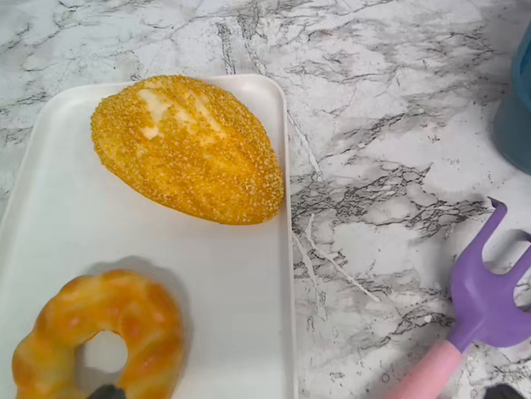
Question: Before I go further, how long is the seeded orange loaf at [178, 137]?
Answer: 6.1 inches

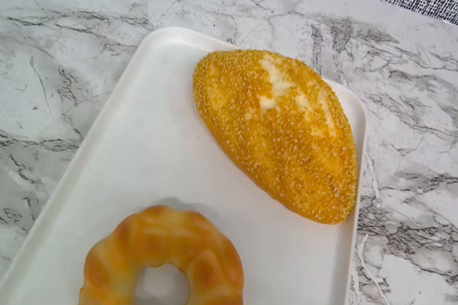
Question: Before I go further, how long is the bread roll at [270, 108]?
Answer: 6.2 inches

